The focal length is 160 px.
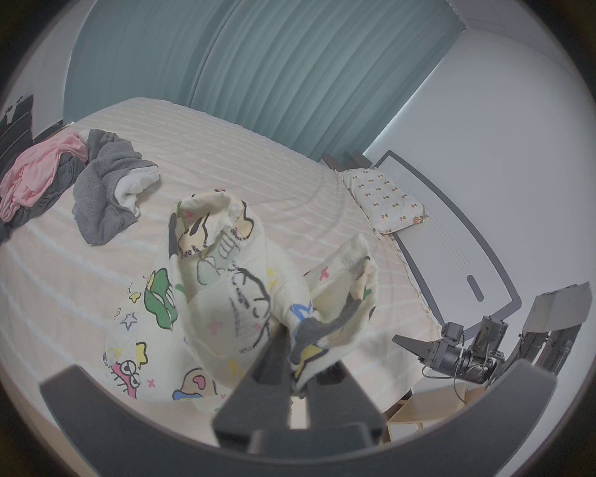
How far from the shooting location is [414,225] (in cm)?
92.8

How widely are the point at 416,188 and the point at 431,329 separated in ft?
2.994

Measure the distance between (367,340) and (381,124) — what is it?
182.4 cm

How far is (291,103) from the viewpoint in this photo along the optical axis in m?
1.088

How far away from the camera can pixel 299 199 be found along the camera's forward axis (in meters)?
0.629

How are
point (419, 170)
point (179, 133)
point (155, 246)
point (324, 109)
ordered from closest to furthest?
point (155, 246) < point (179, 133) < point (419, 170) < point (324, 109)

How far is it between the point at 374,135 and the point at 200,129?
157.8cm

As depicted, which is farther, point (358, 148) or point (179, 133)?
point (358, 148)

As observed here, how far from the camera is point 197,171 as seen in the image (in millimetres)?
432

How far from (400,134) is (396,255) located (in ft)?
3.738

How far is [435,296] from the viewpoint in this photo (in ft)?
2.351

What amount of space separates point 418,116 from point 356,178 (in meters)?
0.885

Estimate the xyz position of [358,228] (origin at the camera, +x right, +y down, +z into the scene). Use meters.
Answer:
(0.299, -0.051, 0.762)

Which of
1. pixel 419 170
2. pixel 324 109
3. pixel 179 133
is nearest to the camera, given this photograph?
pixel 179 133

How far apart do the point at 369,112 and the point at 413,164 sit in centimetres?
71.0

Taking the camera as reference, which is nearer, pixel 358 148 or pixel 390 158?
pixel 390 158

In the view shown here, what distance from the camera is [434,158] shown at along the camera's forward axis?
0.860m

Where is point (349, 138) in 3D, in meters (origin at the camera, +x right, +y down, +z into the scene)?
(0.538, -1.035, 1.448)

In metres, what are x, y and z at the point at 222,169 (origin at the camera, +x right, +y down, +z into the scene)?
(-0.263, -0.244, 0.508)

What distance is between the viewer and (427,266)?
79.9 centimetres

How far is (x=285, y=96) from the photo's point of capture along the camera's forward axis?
3.408 feet

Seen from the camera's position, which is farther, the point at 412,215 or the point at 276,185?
the point at 412,215

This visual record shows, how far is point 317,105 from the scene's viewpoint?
110.9 cm
